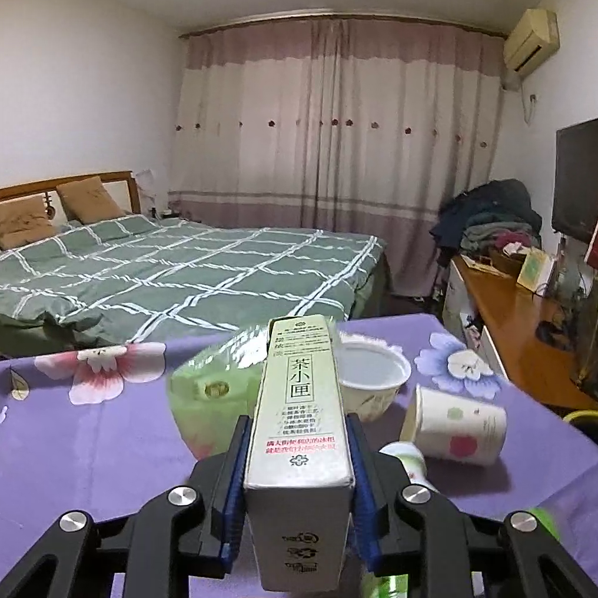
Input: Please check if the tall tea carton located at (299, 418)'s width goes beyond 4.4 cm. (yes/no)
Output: no
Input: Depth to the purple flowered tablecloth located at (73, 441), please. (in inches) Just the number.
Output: 11.5
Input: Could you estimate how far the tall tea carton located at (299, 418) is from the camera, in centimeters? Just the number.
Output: 11.1
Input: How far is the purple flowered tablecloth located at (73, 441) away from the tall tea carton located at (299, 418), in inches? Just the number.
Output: 11.4
